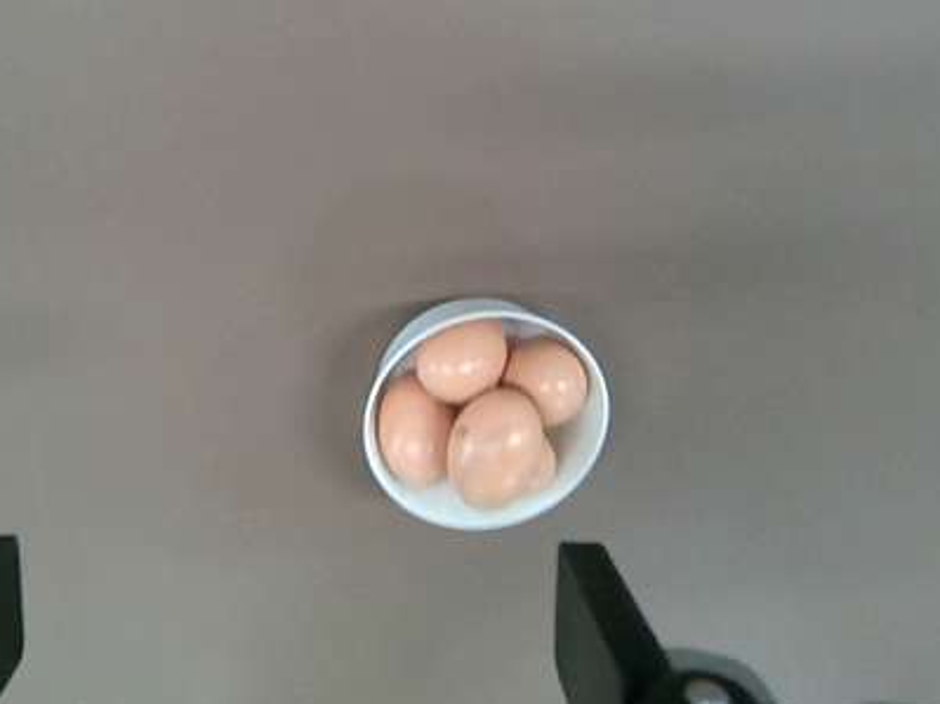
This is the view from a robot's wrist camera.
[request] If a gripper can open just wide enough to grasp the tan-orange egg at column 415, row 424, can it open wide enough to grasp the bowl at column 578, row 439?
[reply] No
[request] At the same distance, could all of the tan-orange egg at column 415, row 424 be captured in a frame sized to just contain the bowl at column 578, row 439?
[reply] Yes
